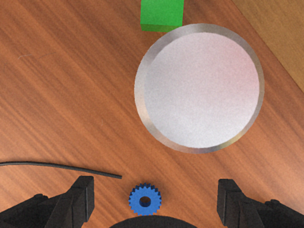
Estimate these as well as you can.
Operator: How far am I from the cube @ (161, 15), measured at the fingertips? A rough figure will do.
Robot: Something like 13 cm.
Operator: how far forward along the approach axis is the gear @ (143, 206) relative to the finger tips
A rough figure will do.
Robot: Looks like 7 cm.
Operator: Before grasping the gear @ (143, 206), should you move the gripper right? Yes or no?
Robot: No.
